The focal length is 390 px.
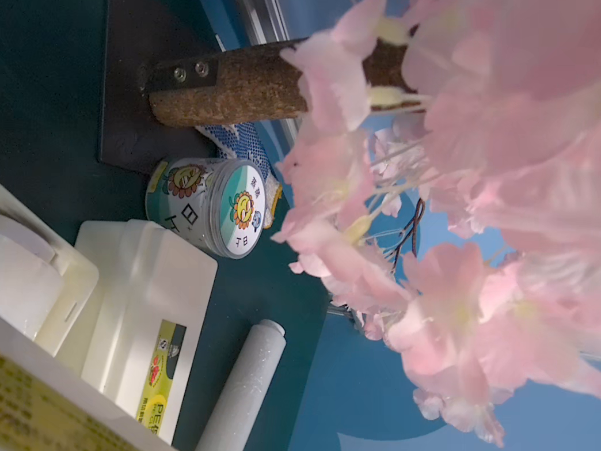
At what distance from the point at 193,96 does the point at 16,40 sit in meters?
0.12

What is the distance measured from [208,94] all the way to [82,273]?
153 millimetres

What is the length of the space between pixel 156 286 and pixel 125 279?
0.069ft

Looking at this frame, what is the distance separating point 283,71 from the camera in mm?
258

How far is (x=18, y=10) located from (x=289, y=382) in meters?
0.62

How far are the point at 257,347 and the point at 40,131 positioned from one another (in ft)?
1.15

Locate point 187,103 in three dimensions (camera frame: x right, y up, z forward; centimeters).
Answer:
(-9.3, 8.9, 30.8)

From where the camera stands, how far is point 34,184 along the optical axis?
0.815ft

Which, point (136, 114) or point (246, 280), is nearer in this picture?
point (136, 114)

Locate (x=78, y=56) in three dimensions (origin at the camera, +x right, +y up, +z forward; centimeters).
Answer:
(-16.5, 11.6, 27.5)

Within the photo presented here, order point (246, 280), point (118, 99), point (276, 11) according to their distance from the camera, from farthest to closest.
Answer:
point (246, 280) → point (276, 11) → point (118, 99)

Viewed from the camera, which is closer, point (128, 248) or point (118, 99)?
point (128, 248)

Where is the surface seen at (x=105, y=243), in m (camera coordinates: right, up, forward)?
(-0.131, -0.011, 0.241)

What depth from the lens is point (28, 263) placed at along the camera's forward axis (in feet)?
0.60

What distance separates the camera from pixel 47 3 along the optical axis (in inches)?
9.95

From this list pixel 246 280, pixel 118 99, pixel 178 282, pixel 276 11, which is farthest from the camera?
pixel 246 280

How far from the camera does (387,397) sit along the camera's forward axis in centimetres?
71.1

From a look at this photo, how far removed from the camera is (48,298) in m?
0.20

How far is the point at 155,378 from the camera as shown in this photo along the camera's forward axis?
24.6cm

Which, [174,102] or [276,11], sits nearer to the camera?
[174,102]

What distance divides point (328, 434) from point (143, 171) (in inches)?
23.01

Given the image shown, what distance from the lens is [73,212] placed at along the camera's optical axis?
0.913ft

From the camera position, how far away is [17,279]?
7.02 inches
